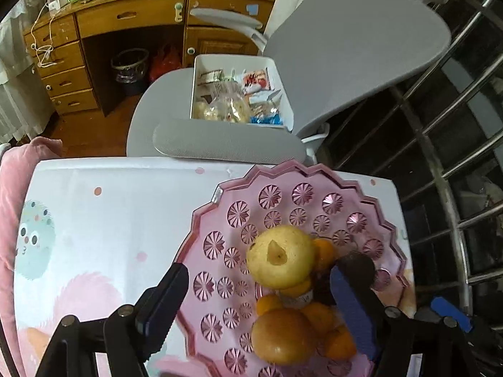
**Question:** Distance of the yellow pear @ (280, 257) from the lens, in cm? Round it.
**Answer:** 21

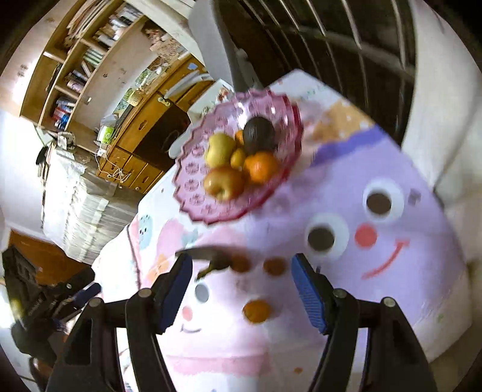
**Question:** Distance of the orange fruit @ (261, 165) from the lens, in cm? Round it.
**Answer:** 26

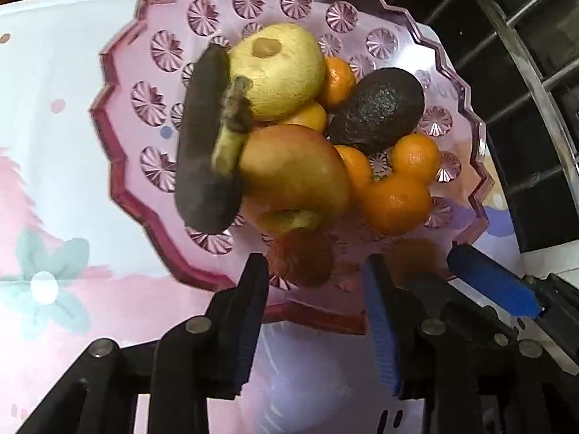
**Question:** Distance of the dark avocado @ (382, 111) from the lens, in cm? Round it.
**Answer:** 23

